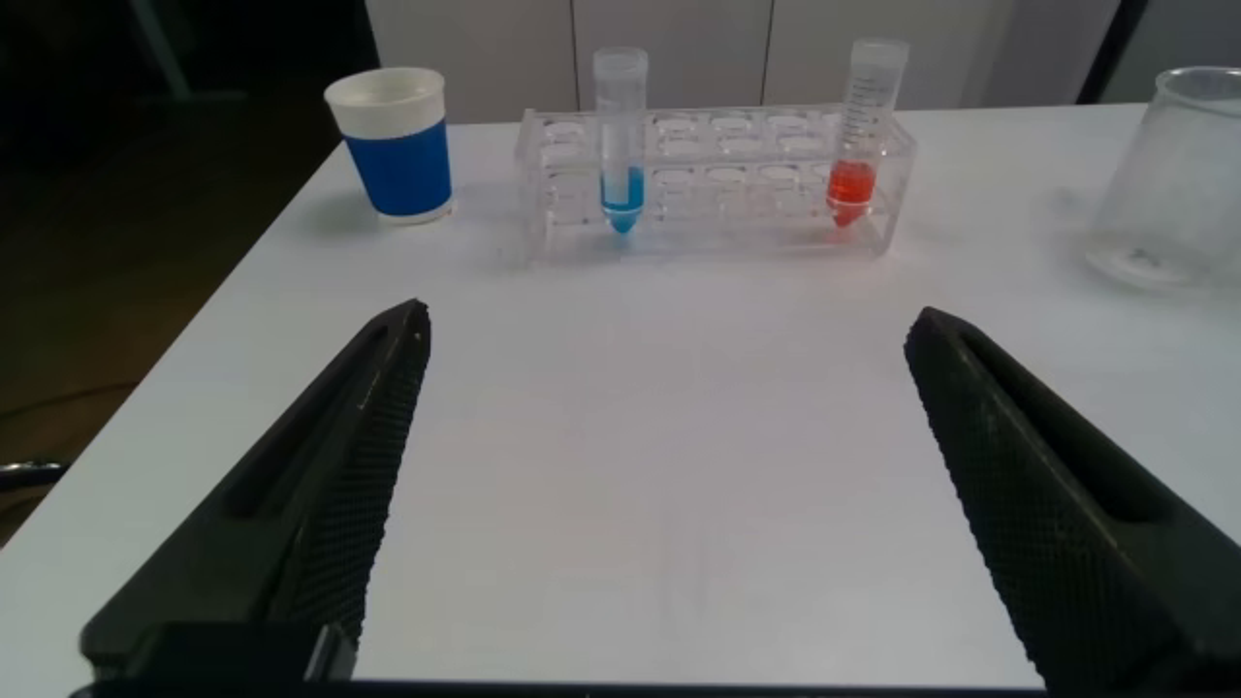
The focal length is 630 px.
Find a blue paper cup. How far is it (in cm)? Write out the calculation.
Location: (398, 161)
Edge pixels: (382, 68), (393, 221)
Size in the image = √((393 − 382)² + (221 − 68)²) = 153 px
True size ≈ 10.8 cm
Depth = focal length × true size ÷ size in the image = 630 × 10.8 ÷ 153 = 44.5 cm
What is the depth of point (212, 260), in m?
1.874
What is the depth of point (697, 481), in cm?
27.8
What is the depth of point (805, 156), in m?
0.390
